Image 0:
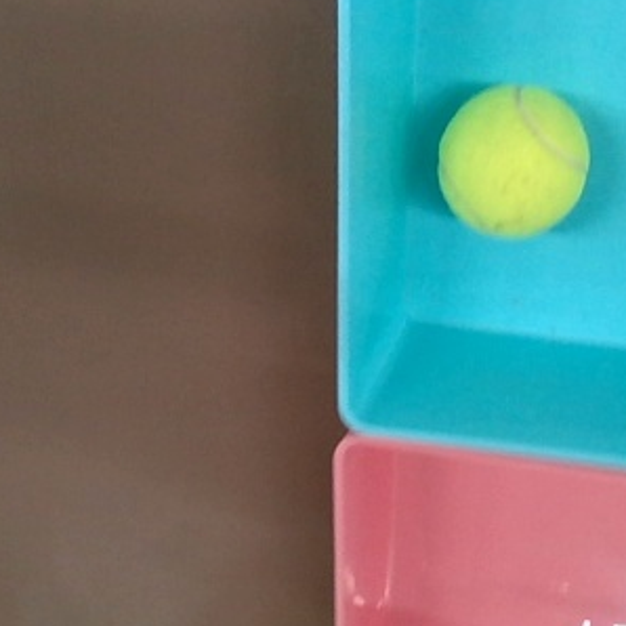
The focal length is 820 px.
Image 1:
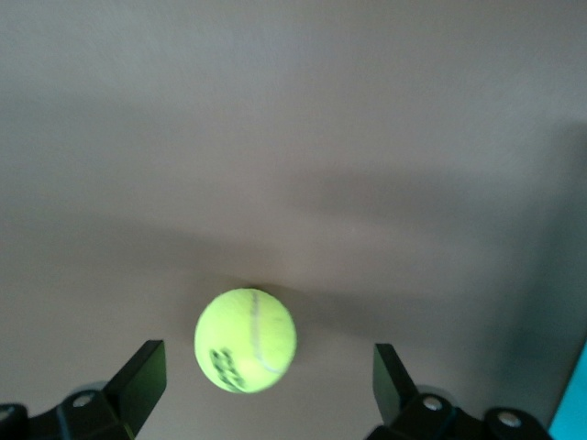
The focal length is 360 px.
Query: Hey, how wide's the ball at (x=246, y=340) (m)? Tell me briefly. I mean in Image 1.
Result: Just about 0.066 meters.
